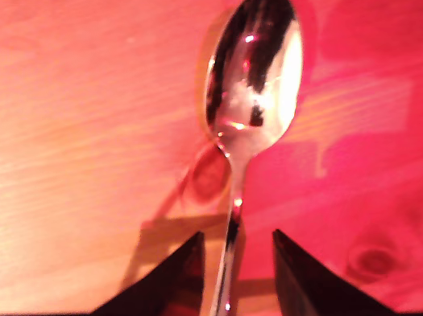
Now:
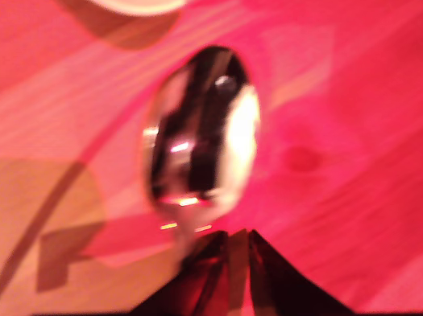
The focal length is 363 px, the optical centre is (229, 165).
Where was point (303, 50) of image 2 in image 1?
out of view
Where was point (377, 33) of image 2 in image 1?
out of view
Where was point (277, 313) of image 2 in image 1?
on the gripper
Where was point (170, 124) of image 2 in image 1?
moved
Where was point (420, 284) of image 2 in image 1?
out of view
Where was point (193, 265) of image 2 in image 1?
on the gripper
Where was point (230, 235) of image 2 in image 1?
on the gripper
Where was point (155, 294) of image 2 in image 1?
on the gripper
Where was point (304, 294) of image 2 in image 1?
on the gripper
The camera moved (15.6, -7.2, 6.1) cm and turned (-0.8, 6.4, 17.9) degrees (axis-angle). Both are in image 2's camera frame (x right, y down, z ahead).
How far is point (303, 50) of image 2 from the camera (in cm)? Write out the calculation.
In image 1: out of view, so can't triangulate
Depth by eye ≈ 14.7 cm
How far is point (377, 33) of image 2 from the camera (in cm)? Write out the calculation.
In image 1: out of view, so can't triangulate
Depth by eye ≈ 15.5 cm
